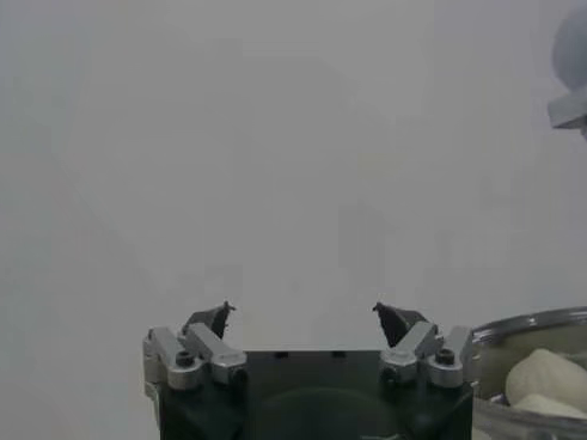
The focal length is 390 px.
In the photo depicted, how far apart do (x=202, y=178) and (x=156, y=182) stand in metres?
0.07

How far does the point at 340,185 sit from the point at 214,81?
0.26 metres

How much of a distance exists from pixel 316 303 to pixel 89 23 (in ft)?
1.84

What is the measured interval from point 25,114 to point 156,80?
20.6 cm

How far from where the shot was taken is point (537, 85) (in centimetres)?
66.3

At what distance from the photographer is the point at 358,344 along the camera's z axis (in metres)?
0.62

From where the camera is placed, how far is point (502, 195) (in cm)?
65.0

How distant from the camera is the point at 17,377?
574 millimetres

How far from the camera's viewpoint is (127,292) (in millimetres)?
596

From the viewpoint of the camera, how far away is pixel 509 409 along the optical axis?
0.730ft

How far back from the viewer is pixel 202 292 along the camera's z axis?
23.85 inches

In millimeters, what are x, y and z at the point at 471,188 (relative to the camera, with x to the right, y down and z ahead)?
(290, -52, 647)

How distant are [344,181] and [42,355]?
0.54 m

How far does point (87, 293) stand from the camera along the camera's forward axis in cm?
59.0

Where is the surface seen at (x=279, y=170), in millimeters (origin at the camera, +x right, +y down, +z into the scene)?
(-23, -78, 623)

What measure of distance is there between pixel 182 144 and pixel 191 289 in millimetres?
227

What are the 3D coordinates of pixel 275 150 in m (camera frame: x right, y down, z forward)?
(-0.029, -0.110, 0.623)

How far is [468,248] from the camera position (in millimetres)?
641
